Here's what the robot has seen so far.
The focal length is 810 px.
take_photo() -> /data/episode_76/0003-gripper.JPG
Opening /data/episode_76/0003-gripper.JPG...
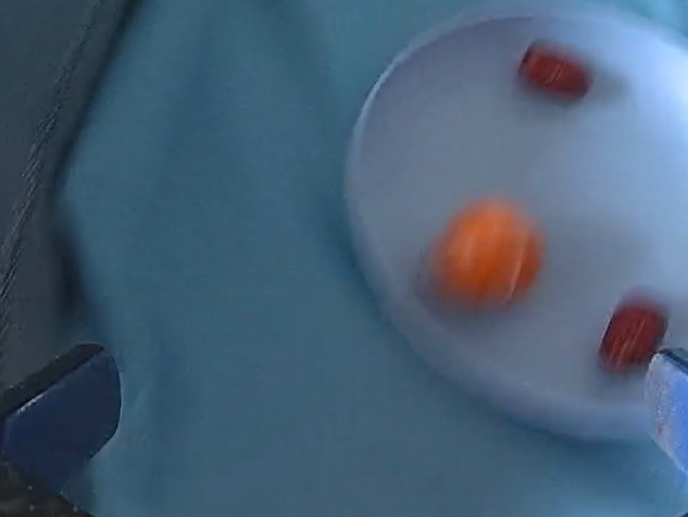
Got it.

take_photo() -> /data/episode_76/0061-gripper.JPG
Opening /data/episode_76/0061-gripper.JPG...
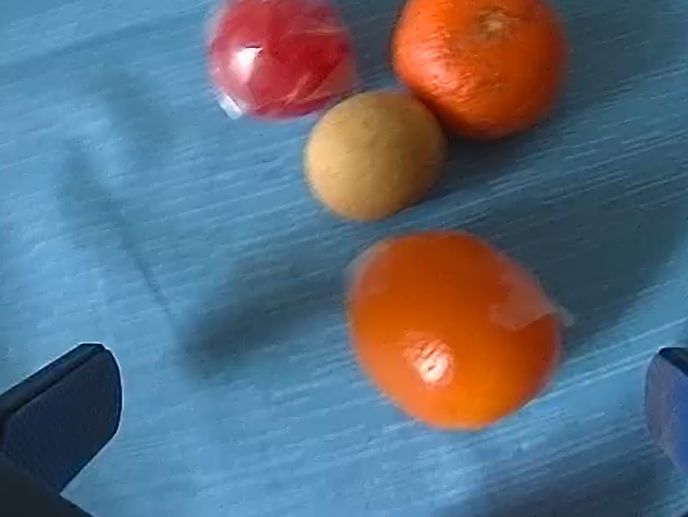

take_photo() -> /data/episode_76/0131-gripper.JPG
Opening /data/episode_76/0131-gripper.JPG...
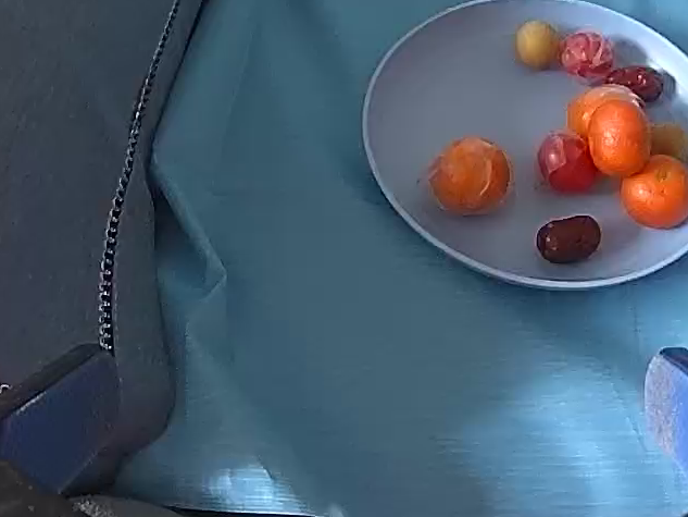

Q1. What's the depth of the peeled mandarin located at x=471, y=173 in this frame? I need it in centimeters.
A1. 39.3

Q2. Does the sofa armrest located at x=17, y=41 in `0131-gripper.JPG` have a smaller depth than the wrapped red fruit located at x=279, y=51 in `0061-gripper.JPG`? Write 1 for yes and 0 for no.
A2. 0

